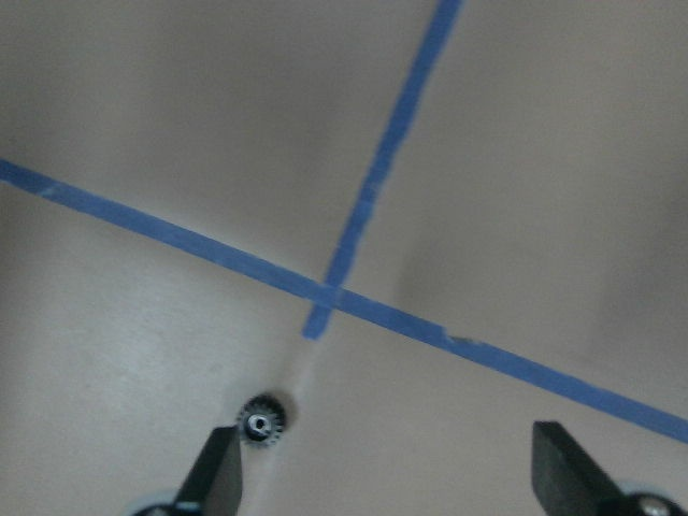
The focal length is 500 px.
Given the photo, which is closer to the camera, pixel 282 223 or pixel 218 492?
pixel 218 492

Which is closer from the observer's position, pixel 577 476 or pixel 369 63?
pixel 577 476

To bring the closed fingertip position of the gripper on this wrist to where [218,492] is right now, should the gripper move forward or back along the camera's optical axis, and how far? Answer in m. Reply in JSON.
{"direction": "back", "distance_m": 0.038}

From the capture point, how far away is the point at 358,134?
0.711ft

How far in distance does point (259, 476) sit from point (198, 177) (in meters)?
0.143

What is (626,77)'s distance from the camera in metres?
0.205

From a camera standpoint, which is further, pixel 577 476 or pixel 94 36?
pixel 94 36

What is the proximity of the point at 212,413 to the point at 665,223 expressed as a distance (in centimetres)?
21.8

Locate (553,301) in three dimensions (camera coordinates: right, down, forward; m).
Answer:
(0.090, 0.019, 0.218)

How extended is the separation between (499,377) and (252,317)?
0.115 m

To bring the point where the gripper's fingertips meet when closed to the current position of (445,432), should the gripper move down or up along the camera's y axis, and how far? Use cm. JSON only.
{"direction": "down", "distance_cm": 2.2}

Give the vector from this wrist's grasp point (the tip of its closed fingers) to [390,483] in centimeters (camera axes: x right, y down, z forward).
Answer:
(0.9, 4.7, 7.3)

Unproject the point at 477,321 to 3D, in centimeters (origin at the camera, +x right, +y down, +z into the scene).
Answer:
(5.8, 2.8, 22.1)

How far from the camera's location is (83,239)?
233 millimetres

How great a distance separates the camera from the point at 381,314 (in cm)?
22.5

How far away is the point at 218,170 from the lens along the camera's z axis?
0.224 m

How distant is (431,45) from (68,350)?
218mm

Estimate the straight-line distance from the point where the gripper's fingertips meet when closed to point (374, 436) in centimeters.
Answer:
7.6

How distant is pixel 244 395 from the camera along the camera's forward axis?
9.23 inches

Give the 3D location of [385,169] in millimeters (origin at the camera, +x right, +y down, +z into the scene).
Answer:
(17, -39, 217)

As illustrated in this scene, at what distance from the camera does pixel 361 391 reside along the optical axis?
0.229 metres

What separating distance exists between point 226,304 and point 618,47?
7.89 inches

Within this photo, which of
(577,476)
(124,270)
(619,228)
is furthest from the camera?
(124,270)

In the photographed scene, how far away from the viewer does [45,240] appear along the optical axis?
234 mm

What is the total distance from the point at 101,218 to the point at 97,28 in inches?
3.33

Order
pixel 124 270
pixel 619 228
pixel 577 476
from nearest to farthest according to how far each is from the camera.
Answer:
pixel 577 476
pixel 619 228
pixel 124 270

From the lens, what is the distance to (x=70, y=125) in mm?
227
